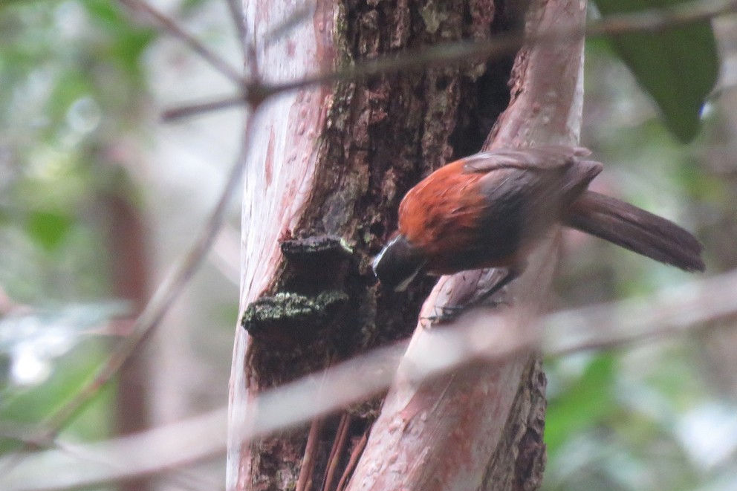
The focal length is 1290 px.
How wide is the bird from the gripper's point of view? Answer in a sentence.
That'd be about 71mm.
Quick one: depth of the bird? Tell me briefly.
769mm, roughly.
